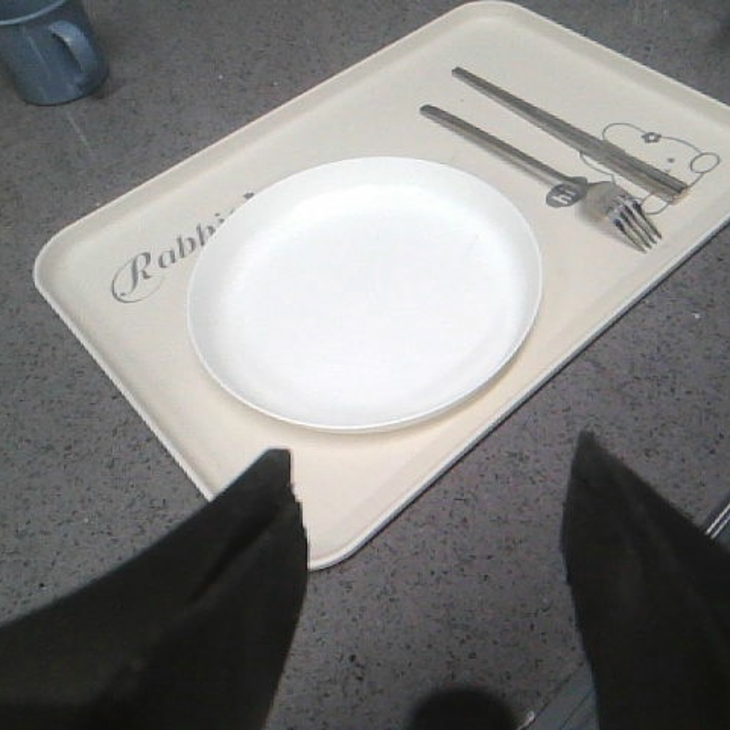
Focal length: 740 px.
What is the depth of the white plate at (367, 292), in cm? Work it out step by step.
Actual size: about 18.2 cm
Opposite edges: (189, 294), (540, 294)
Apparent size = 540 - 189 = 351 px
Depth = focal length * actual size / apparent size = 740 * 18.2 / 351 = 38.4 cm
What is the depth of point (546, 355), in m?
0.37
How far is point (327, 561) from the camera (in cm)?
31.0
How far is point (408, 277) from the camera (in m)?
0.41
